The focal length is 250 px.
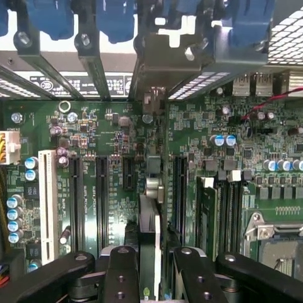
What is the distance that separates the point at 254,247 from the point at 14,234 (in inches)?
7.66

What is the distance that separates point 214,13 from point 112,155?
131 millimetres

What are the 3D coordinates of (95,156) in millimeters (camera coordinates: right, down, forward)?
(-44, 4, 194)

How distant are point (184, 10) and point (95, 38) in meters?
0.030

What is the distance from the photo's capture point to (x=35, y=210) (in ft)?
0.622

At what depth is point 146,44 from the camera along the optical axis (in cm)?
8.8

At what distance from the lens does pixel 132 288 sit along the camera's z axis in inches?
3.08

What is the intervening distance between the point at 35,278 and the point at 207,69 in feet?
0.325

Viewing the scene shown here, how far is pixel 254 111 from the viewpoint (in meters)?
0.205

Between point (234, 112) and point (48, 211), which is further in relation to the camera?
point (234, 112)

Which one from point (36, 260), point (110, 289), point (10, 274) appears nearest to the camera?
point (110, 289)

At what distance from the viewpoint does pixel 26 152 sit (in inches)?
7.34

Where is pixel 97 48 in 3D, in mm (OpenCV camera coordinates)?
(-19, -36, 85)

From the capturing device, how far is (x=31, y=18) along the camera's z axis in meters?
0.070

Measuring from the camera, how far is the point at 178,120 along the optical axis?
0.200 metres

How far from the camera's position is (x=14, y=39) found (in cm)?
8.1

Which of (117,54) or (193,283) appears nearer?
(193,283)
